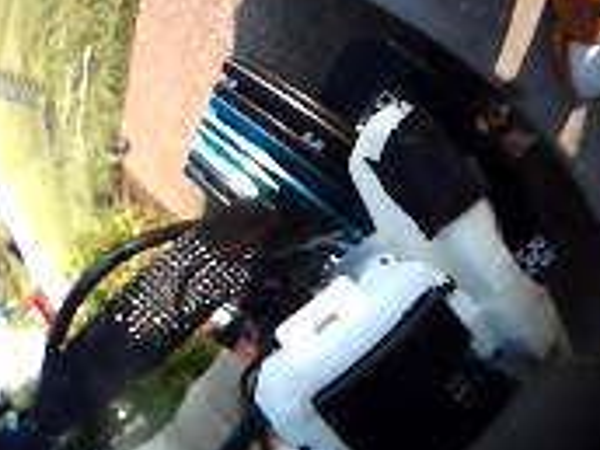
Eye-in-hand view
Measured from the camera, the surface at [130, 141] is 144.6 centimetres away.
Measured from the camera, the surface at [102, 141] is 156.6 centimetres away.
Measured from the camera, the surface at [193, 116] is 114.5 centimetres away.
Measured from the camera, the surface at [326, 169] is 26.5 centimetres away.
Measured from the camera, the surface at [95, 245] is 149.8 centimetres away.
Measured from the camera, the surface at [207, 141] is 29.9 centimetres away.
